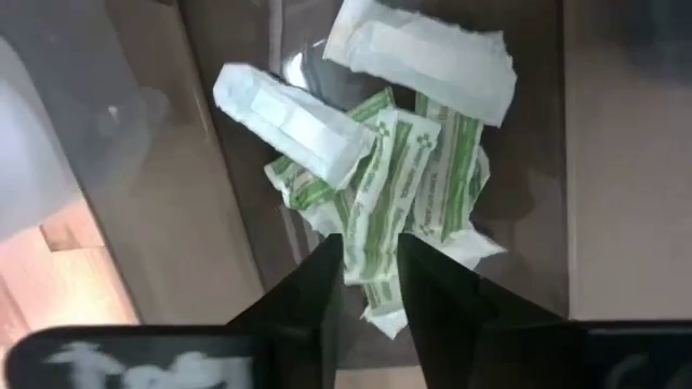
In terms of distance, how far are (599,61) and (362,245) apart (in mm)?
94

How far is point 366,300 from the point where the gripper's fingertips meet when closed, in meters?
0.040

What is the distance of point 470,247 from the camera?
0.403 feet

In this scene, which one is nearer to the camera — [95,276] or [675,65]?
[675,65]

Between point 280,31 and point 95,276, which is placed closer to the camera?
point 280,31

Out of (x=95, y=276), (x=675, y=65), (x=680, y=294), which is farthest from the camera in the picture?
(x=95, y=276)

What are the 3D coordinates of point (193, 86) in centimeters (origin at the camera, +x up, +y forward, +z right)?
(3.8, 12.6, -5.4)

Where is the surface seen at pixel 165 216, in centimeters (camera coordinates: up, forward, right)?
(-1.0, 14.5, -7.4)

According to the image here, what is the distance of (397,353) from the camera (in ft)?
0.488

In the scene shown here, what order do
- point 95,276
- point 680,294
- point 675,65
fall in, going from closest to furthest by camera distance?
point 675,65 → point 680,294 → point 95,276

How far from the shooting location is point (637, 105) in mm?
108

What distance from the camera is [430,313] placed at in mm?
80

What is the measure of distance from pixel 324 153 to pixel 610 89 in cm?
9.1

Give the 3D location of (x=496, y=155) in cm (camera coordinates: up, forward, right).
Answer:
(1.3, 11.9, 5.2)

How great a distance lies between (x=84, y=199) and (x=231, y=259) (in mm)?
67

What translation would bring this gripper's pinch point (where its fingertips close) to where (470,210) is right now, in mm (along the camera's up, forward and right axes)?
(13, 7, 32)

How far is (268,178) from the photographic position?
0.134 m

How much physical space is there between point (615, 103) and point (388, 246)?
0.084m

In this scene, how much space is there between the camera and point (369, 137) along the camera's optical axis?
0.366 feet

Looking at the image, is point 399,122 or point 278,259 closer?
point 399,122

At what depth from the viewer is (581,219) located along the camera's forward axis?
12.2 cm

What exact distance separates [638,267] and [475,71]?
3.72 inches

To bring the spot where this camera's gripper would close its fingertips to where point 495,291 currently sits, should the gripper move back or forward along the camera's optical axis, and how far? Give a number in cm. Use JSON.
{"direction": "back", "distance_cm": 3.9}

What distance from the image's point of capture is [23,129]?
136 mm

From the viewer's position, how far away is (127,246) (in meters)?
0.152

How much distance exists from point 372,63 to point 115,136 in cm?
10.2

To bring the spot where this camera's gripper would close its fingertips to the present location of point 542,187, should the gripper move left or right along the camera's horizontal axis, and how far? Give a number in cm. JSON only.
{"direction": "right", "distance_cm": 5.8}
